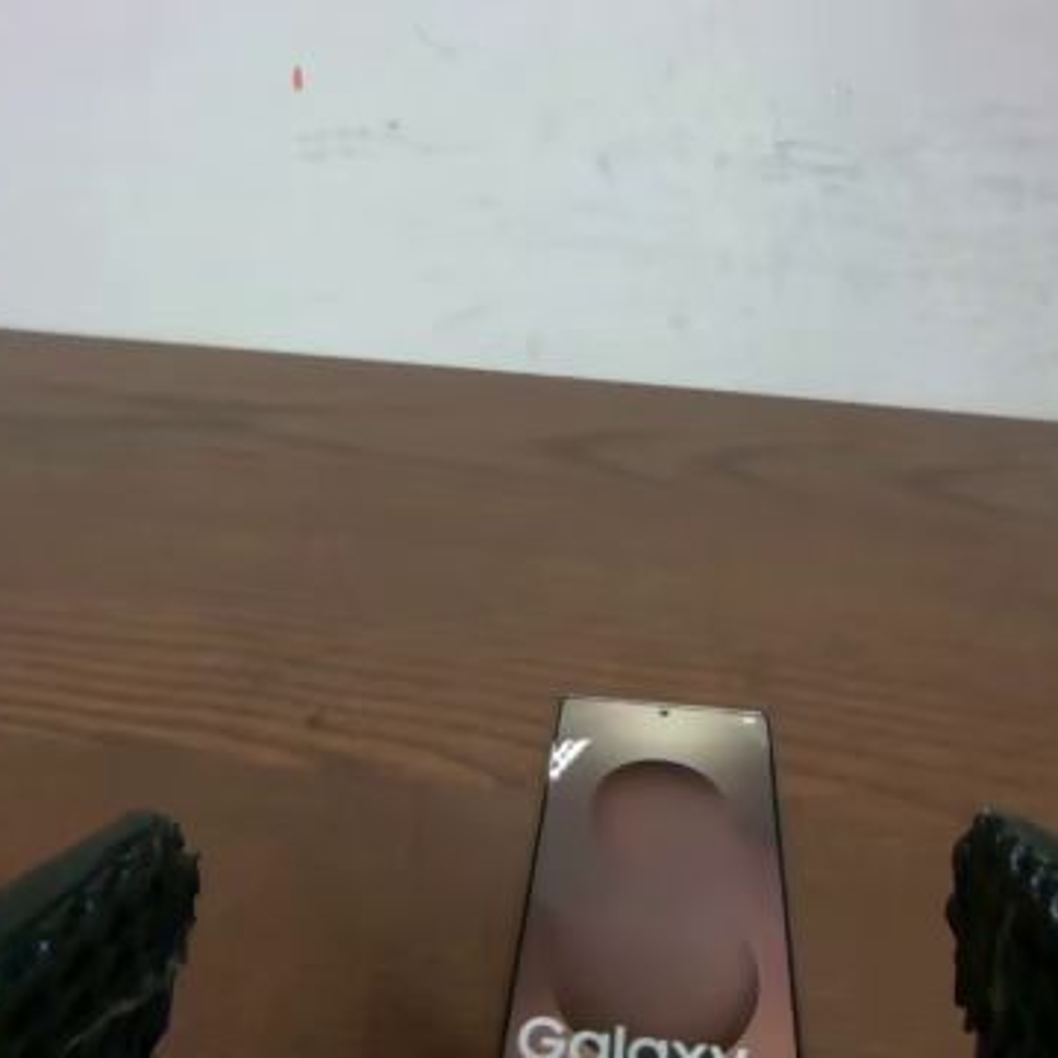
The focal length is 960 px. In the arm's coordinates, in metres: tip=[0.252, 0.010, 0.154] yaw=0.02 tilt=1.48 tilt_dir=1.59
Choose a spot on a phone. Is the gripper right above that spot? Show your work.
Phone: pixel (653, 974)
Going straight down, the gripper lands: below the image
Offset right in the image ≈ 0.031 m
Offset up in the image ≈ 0.093 m
Image right, in the arm's axes = (cos(yaw), sin(yaw)) = (cos(0.02), sin(0.02)) = (1.000, 0.020)
Image up, in the arm's axes = (-sin(yaw), cos(yaw)) = (-0.020, 1.000)
Move = offset right * image right + offset up * image up = 0.031 * (1.000, 0.020) + 0.093 * (-0.020, 1.000) = (0.029, 0.094) m
New position = tip + move = (0.252, 0.010) + (0.029, 0.094) = (0.281, 0.104) m
Length of the move = sqrt(0.029^2 + 0.094^2) = 0.098 m
Lined up (within 0.02 m)? 0.098 >= 0.02, so no
